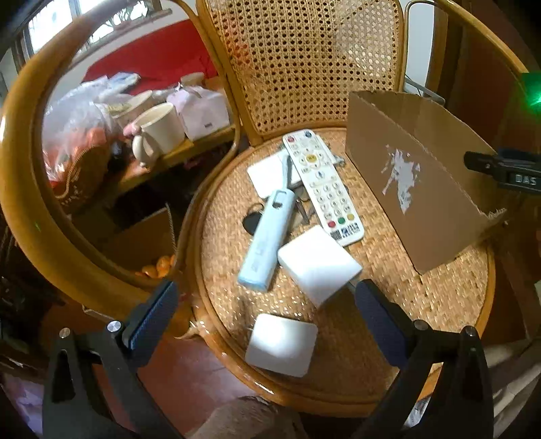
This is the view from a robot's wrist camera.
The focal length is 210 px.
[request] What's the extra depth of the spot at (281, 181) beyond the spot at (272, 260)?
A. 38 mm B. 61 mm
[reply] B. 61 mm
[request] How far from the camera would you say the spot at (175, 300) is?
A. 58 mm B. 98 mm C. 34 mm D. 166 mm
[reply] B. 98 mm
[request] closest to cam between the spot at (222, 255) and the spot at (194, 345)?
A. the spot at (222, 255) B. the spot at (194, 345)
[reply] A. the spot at (222, 255)
